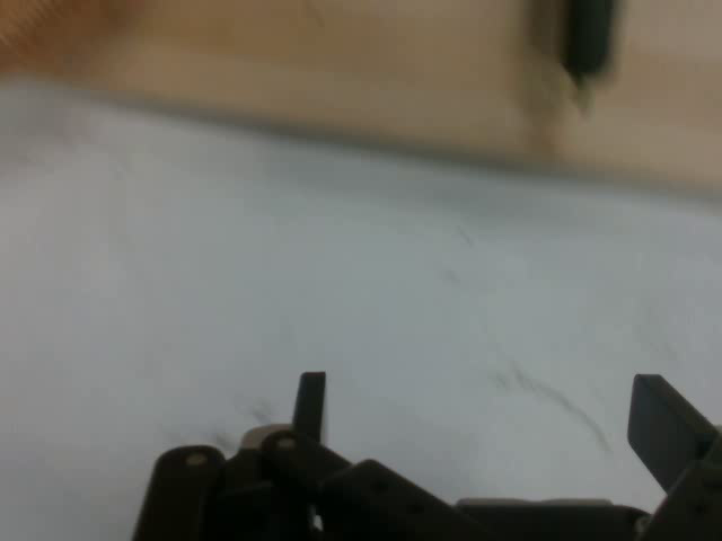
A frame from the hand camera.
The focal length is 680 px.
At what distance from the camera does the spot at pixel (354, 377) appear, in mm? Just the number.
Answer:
302
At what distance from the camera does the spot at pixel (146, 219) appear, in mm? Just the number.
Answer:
312
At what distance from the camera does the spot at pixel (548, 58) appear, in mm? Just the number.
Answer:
280
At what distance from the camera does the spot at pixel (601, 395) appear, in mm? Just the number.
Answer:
291
